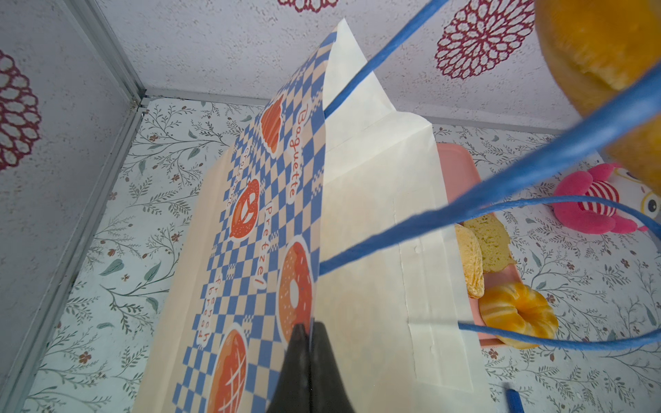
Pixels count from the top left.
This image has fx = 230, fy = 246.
<question>Estimate how far from the lens pixel (279, 131) is. [mm]</question>
<answer>approx. 160 mm</answer>
<question>Give me the depth of pixel (81, 160). [mm]</question>
<answer>approx. 438 mm</answer>
<question>depth of pixel (141, 66)
[mm]</question>
<answer>approx. 512 mm</answer>
<question>which one is more distant pixel (306, 83) or pixel (122, 357)</question>
<answer>pixel (122, 357)</answer>
<question>What distance separates pixel (147, 139) from the camera? [mm]</question>
<answer>approx. 474 mm</answer>
